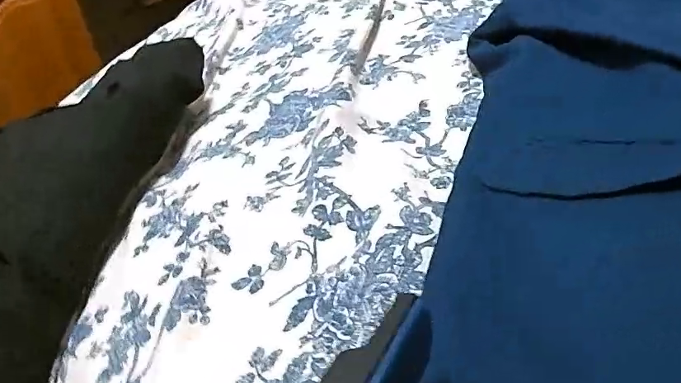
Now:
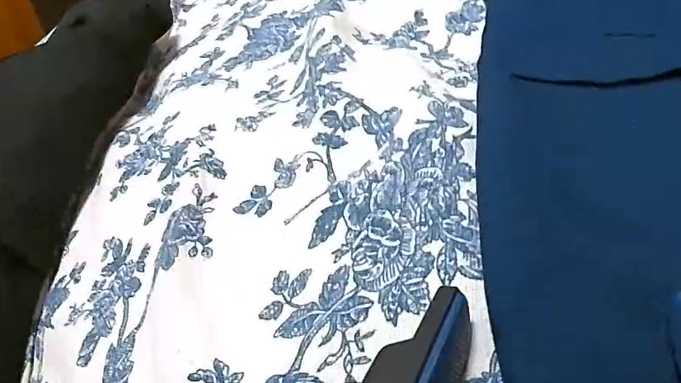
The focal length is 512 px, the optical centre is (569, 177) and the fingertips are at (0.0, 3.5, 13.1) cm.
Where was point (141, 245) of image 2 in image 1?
[154, 303]
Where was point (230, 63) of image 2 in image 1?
[251, 137]
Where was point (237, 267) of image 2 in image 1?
[226, 336]
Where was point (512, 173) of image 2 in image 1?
[455, 291]
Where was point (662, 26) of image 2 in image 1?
[641, 133]
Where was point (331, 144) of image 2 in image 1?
[318, 235]
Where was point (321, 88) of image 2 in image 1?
[317, 181]
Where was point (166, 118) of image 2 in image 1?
[188, 187]
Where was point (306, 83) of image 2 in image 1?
[308, 171]
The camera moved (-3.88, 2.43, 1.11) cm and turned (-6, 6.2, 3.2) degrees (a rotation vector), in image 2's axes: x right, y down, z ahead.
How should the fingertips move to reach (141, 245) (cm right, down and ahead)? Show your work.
In image 1: (154, 303)
Lens distortion: too large to triangulate
Depth ~ 14.0 cm
Right of the camera ~ -16.1 cm
Down from the camera ~ 2.5 cm
Offset = (right, down, depth) - fingertips = (-16.1, 2.5, 14.0) - (0.0, 3.5, 13.1) = (-16.1, -1.0, 0.9) cm
Between the fingers? no
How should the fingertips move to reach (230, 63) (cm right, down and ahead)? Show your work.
In image 1: (251, 137)
Lens distortion: too large to triangulate
Depth ~ 23.8 cm
Right of the camera ~ -19.2 cm
Down from the camera ~ -6.5 cm
Offset = (right, down, depth) - fingertips = (-19.2, -6.5, 23.8) - (0.0, 3.5, 13.1) = (-19.2, -10.0, 10.7) cm
Between the fingers? no
